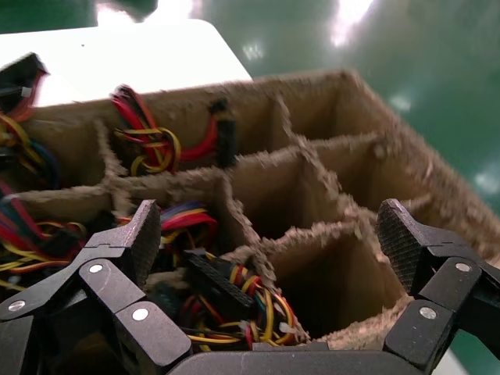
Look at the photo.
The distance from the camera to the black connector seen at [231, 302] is 0.215m.
